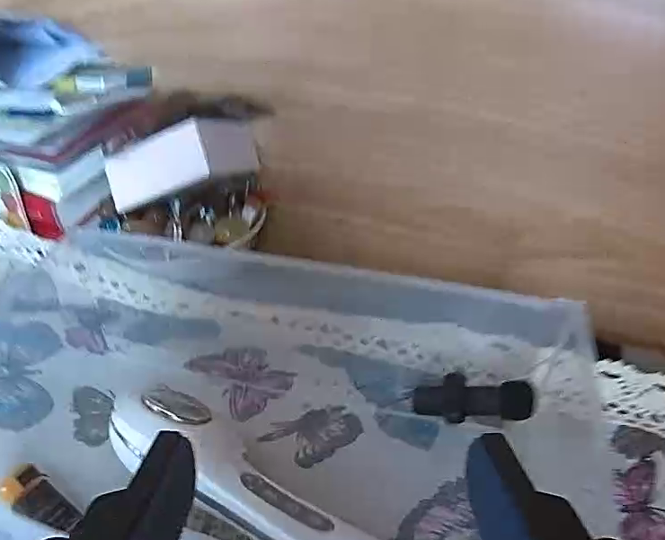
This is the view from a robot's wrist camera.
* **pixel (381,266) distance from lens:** 15 inches.
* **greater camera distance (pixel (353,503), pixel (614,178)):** Pixel (614,178).
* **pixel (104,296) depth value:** 12 inches.
